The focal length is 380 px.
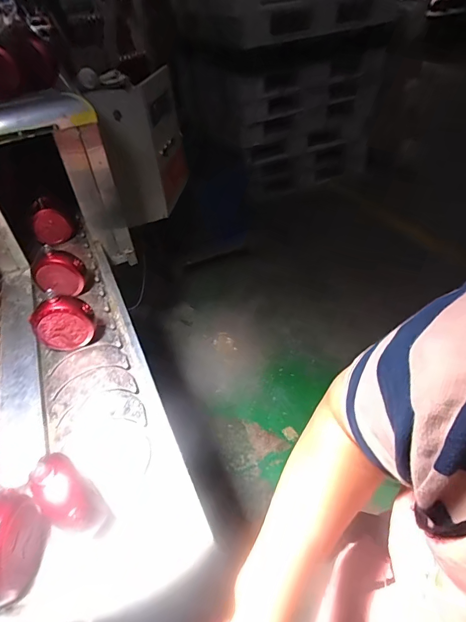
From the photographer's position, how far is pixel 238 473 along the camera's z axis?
134.5 cm

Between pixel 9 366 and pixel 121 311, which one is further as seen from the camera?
pixel 121 311

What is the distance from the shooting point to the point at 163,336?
5.903 ft

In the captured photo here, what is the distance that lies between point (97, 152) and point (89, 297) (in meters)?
0.417

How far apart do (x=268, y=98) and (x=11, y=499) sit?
8.244 ft

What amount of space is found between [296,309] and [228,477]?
90.6 cm

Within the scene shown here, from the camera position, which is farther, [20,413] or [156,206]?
[156,206]

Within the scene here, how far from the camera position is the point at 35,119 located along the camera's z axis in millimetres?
1000

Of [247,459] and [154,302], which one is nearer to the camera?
[247,459]

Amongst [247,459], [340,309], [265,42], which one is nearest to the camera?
[247,459]

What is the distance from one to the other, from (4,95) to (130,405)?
909 millimetres

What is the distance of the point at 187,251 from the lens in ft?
7.437

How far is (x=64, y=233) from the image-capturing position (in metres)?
1.276

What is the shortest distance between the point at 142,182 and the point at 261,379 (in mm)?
957

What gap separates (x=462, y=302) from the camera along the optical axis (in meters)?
0.182

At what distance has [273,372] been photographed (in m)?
1.701

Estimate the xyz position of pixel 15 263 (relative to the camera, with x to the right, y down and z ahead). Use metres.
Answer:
(-0.670, -0.148, 1.182)

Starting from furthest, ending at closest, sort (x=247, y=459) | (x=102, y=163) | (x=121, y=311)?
1. (x=247, y=459)
2. (x=102, y=163)
3. (x=121, y=311)

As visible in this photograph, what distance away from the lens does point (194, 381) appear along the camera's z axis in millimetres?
1695

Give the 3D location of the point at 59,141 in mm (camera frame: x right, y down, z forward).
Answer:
(-479, -466, 1054)

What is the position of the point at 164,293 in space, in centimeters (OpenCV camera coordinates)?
(-35.6, -9.0, 198.7)

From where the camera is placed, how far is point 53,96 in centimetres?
101.6

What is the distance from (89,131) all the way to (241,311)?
1.176m
